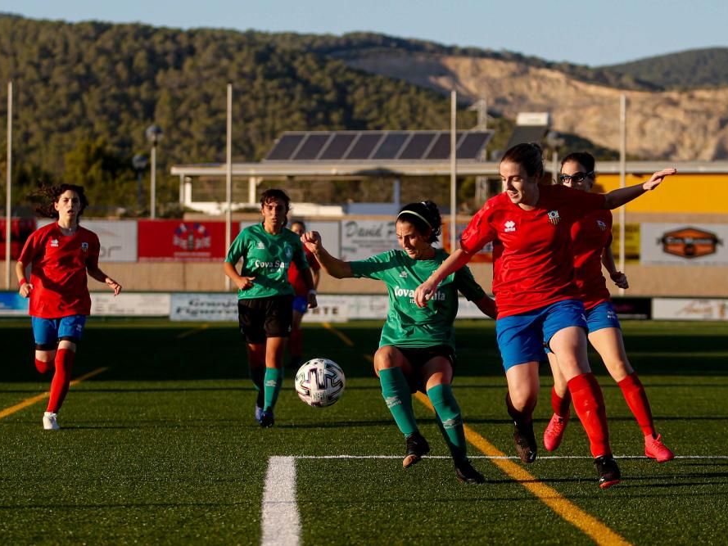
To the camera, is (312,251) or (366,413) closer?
(312,251)

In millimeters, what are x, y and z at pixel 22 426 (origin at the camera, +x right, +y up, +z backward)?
(-2844, -1275, -11346)

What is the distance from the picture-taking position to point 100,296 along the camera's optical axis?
36074mm

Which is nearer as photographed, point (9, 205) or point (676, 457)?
point (676, 457)

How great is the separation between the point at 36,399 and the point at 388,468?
6.57 m

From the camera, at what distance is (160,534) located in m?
6.25

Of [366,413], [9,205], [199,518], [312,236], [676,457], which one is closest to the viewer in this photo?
[199,518]

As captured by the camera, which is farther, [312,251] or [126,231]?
[126,231]

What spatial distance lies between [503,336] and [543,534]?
184cm

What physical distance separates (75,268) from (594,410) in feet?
17.8

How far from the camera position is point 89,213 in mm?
64904

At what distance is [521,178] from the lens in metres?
7.53

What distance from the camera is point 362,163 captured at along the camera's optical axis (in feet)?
202

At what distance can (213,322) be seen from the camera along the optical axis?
117 ft

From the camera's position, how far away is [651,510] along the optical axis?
6.93 meters

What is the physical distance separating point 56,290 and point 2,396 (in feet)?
12.2

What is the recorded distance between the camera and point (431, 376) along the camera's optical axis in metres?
8.12

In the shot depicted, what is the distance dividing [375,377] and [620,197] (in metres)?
9.84

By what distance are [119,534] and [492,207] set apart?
2865 millimetres

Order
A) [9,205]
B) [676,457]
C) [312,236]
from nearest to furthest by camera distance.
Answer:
[312,236]
[676,457]
[9,205]

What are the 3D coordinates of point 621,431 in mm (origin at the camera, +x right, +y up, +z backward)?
(2088, -1286, -11063)

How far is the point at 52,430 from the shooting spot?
35.9 ft

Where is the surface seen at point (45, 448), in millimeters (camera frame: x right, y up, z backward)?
(-2266, -1247, -9694)
